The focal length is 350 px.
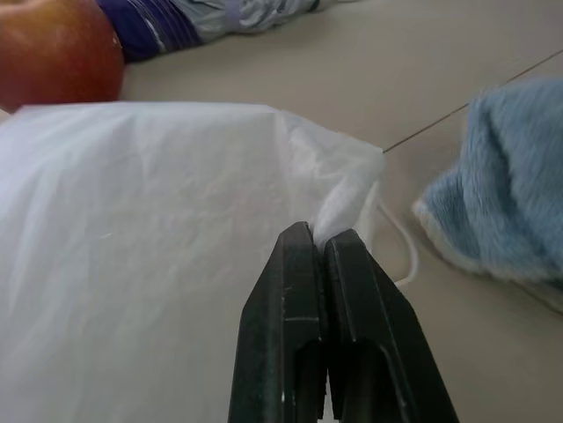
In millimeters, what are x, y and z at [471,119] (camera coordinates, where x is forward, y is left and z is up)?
(184, -101, 49)

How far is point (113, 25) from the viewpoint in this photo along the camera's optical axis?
0.852 feet

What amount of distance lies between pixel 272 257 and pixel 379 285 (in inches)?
0.89

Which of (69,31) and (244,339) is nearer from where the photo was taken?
(244,339)

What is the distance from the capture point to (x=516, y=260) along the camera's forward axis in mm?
168

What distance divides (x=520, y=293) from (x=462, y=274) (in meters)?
0.032

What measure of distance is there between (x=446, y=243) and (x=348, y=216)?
0.419 ft

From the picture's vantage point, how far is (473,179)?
7.17 inches

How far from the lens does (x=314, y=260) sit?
7.2 cm

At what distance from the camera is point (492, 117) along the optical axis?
6.84 inches

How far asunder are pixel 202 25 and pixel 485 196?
0.830ft

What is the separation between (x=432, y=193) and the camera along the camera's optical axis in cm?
20.4

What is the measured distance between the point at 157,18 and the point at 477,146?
25.0 centimetres

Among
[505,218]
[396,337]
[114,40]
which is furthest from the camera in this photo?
[114,40]

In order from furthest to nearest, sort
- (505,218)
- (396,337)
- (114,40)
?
(114,40)
(505,218)
(396,337)

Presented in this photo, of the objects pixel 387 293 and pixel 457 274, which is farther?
pixel 457 274

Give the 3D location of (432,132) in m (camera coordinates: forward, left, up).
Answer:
(0.256, -0.111, 0.058)

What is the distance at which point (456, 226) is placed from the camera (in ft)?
0.617

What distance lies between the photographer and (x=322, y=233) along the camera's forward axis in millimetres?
80

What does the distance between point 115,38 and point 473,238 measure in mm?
268

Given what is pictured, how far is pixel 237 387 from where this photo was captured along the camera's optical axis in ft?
0.177

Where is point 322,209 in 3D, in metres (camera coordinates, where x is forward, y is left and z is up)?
(0.092, -0.011, 0.000)

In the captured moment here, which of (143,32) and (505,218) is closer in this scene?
(505,218)
